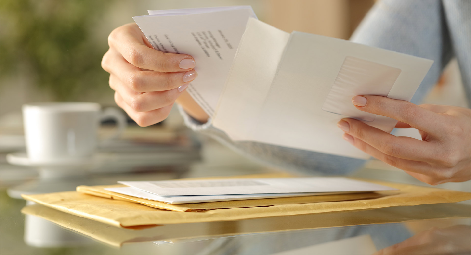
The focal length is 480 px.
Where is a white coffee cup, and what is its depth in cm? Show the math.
Pixel: (66, 129)
Opposite edges: (24, 135), (125, 121)
Size in pixels = √((125 - 24)² + (135 - 121)²) = 102 px
Actual size ≈ 11.8 cm
Distance from the camera = focal length · actual size / size in pixels = 480 · 11.8 / 102 = 55.5 cm
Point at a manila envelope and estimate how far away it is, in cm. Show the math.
Pixel: (223, 205)
Opposite edges: (76, 188), (392, 193)
Size in pixels = √((392 - 76)² + (193 - 188)²) = 316 px
Actual size ≈ 22.1 cm
Distance from the camera = focal length · actual size / size in pixels = 480 · 22.1 / 316 = 33.6 cm
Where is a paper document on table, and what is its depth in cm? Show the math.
Pixel: (255, 186)
Opposite edges: (119, 182), (393, 188)
Size in pixels = √((393 - 119)² + (188 - 182)²) = 274 px
Actual size ≈ 21.1 cm
Distance from the camera = focal length · actual size / size in pixels = 480 · 21.1 / 274 = 37.0 cm
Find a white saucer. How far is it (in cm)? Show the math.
Pixel: (54, 162)
Opposite edges: (6, 159), (96, 162)
Size in pixels = √((96 - 6)² + (162 - 159)²) = 90 px
Actual size ≈ 10.1 cm
Distance from the camera = focal length · actual size / size in pixels = 480 · 10.1 / 90 = 53.9 cm
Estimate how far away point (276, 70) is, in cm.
35.3
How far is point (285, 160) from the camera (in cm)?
54.6
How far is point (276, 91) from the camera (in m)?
0.371
